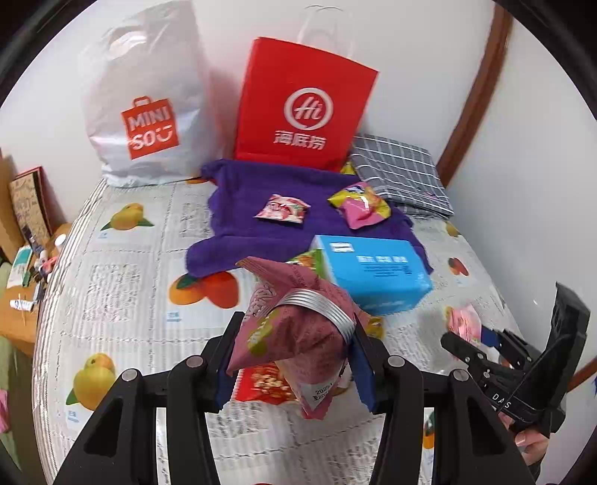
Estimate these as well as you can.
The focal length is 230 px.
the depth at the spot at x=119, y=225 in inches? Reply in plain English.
The spot at x=119, y=225 sits about 10.4 inches away.

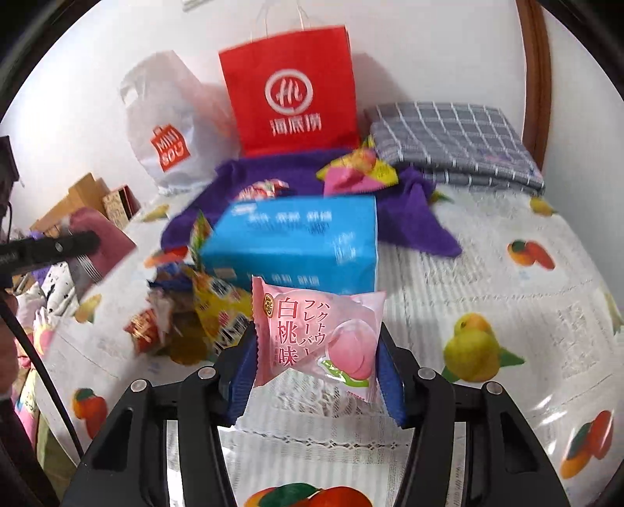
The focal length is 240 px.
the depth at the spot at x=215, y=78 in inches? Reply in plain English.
The spot at x=215, y=78 sits about 16.1 inches away.

